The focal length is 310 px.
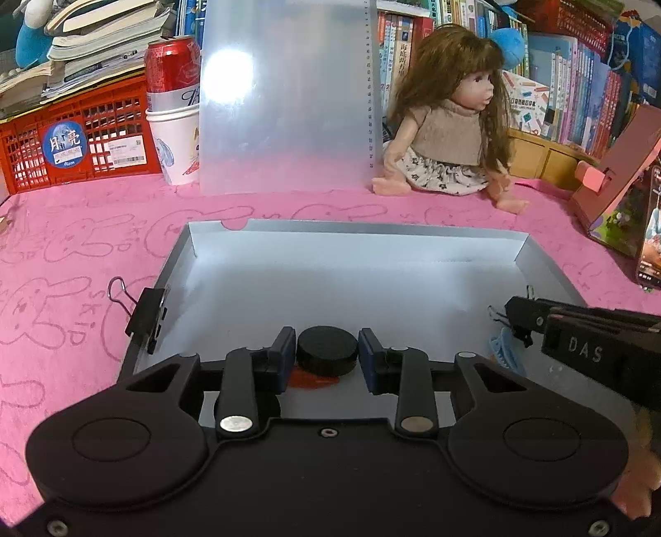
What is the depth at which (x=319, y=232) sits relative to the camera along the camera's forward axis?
9.04 inches

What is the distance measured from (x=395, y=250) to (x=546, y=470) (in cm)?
20.8

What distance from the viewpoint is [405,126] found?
0.358 meters

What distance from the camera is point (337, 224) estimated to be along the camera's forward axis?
23.0 cm

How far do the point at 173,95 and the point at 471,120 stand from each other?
1.168 feet

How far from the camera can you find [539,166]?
449 millimetres

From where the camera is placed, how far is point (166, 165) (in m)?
0.326

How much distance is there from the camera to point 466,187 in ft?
1.218

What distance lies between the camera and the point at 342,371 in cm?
14.8

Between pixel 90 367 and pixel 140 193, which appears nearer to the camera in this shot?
pixel 90 367

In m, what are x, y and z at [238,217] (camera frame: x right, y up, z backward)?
(-0.088, 0.043, -0.292)

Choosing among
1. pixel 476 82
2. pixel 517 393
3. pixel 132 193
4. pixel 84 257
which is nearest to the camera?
pixel 517 393

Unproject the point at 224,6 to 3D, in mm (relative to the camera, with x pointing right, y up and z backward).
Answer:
(-127, 309, -264)

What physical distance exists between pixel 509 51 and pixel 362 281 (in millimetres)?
440

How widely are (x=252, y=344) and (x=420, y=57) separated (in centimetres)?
35.6

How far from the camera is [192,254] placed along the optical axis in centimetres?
21.8

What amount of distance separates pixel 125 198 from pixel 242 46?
231mm

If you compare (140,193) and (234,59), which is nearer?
(234,59)

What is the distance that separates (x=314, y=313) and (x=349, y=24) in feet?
1.181

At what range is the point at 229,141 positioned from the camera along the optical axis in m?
0.322

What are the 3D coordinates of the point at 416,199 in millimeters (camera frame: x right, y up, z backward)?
(104, 72, -351)

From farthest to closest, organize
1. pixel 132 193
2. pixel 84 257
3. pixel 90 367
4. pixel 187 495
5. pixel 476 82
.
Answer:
pixel 132 193, pixel 476 82, pixel 84 257, pixel 90 367, pixel 187 495
